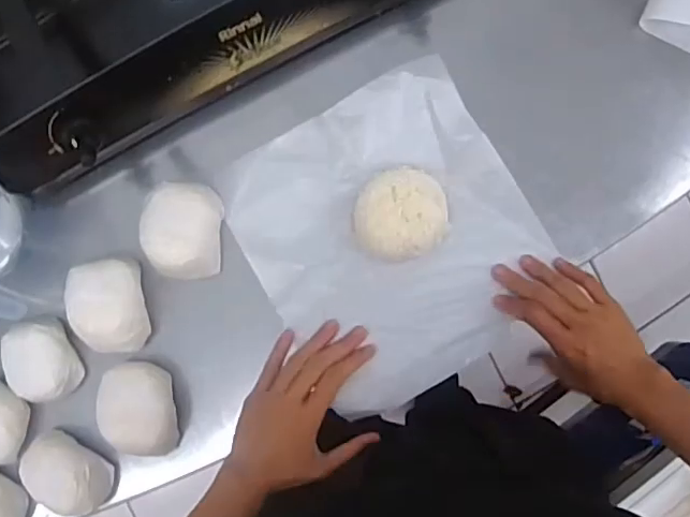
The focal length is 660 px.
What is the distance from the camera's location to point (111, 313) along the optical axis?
0.556 metres

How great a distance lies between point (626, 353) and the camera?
508 mm

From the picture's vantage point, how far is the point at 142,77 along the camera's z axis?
0.531 metres

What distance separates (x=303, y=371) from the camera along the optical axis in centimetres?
56.9

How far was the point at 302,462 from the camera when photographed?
539mm

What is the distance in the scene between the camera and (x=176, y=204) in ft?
1.856

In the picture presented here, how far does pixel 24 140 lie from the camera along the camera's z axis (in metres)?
0.539

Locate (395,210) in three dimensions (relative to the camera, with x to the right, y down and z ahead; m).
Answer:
(0.043, -0.041, 0.560)

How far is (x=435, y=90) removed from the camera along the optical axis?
22.65 inches

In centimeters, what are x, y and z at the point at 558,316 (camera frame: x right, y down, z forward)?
(17.8, 5.1, 53.1)

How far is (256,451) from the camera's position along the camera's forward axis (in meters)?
0.536

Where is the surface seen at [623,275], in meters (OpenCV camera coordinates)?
(0.622, 0.051, 1.384)
